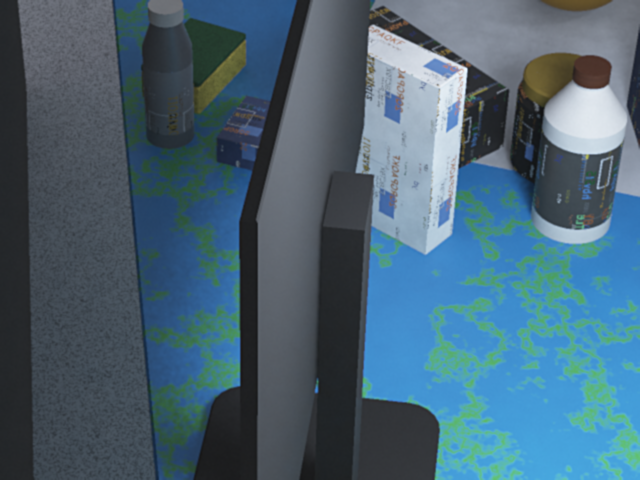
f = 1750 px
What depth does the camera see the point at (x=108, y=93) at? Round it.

2.7 metres

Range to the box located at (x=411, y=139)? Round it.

1.4 metres

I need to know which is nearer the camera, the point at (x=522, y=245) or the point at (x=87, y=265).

the point at (x=522, y=245)

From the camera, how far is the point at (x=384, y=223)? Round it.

1.5 metres

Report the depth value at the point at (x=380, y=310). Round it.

1.4 metres

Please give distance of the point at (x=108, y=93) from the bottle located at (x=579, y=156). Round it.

1.4 metres

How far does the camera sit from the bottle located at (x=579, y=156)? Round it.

1.4 metres

